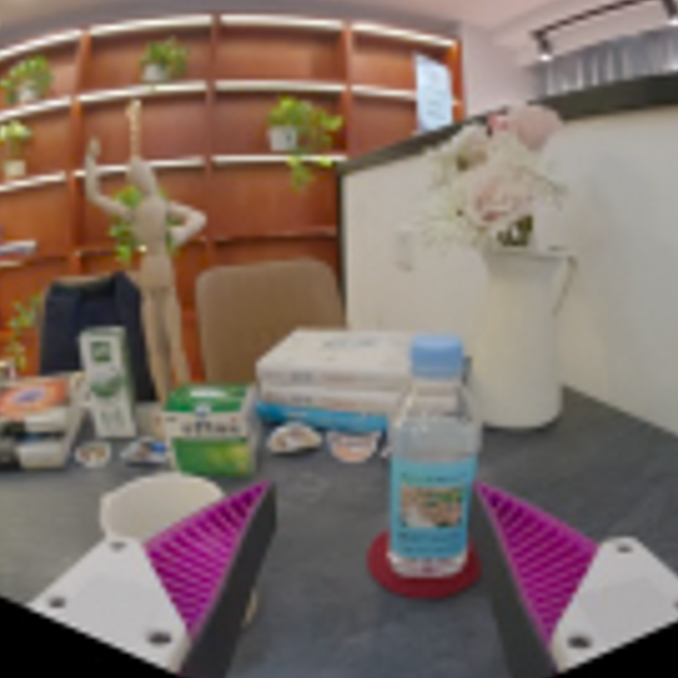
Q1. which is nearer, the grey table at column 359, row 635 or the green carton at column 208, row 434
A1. the grey table

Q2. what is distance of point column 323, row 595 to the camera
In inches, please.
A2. 10.4 in

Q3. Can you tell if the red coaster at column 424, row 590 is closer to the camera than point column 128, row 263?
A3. yes

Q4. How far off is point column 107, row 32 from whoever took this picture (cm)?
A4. 175.4 cm

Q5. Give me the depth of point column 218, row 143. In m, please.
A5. 2.237 m

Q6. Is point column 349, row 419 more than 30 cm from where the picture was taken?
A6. yes

